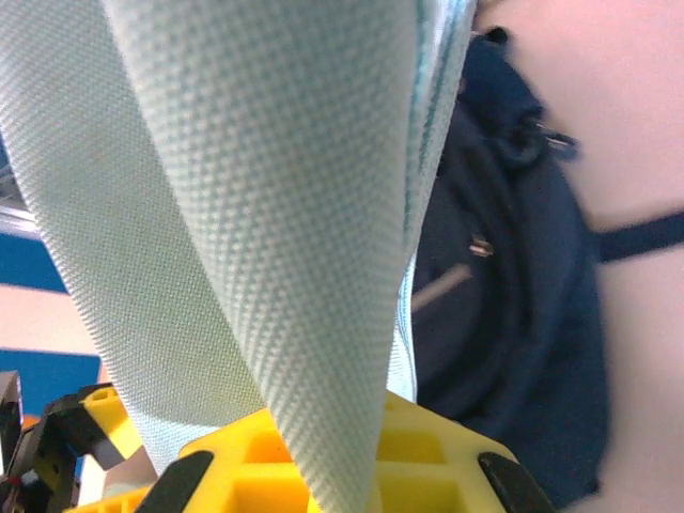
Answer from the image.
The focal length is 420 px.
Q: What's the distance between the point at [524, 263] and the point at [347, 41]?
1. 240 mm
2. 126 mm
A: 1
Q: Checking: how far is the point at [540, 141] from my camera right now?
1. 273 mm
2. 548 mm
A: 1
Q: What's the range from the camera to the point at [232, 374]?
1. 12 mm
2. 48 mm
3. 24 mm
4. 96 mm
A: 4
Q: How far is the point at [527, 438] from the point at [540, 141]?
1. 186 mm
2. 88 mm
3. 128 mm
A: 1
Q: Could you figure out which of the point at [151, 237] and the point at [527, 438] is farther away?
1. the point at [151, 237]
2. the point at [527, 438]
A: 2
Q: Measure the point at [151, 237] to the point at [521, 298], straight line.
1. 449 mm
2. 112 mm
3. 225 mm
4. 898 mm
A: 3
